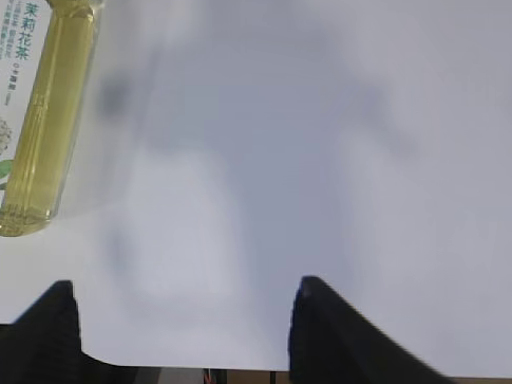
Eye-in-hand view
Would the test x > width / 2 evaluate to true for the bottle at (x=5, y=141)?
no
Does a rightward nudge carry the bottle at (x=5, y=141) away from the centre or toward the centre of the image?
toward the centre
